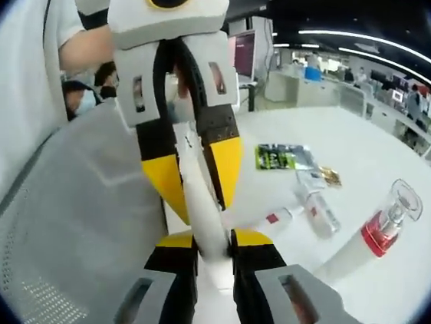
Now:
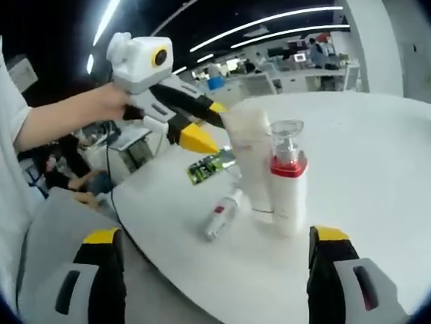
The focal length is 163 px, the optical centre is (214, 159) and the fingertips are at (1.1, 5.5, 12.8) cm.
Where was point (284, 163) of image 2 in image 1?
[380, 234]
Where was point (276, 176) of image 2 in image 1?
[363, 240]
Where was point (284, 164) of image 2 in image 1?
[378, 234]
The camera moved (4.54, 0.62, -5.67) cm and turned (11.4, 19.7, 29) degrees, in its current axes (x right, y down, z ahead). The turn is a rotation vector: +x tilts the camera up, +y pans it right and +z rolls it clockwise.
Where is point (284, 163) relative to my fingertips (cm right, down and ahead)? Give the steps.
In image 1: (380, 234)
Lens distortion: too large to triangulate
Estimated depth ≈ 15.9 cm
Right of the camera ≈ 7.3 cm
Down from the camera ≈ 0.5 cm
From the fingertips = (right, down, depth) - fingertips = (7.3, 0.5, 15.9) - (1.1, 5.5, 12.8) = (6.2, -5.0, 3.1) cm
Is that point where the fingertips would close? no
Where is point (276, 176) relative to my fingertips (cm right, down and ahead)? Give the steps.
In image 1: (363, 240)
Lens distortion: too large to triangulate
Estimated depth ≈ 16.8 cm
Right of the camera ≈ 6.7 cm
Down from the camera ≈ 1.8 cm
From the fingertips = (right, down, depth) - fingertips = (6.7, 1.8, 16.8) - (1.1, 5.5, 12.8) = (5.6, -3.7, 4.0) cm
Is that point where the fingertips would close? no
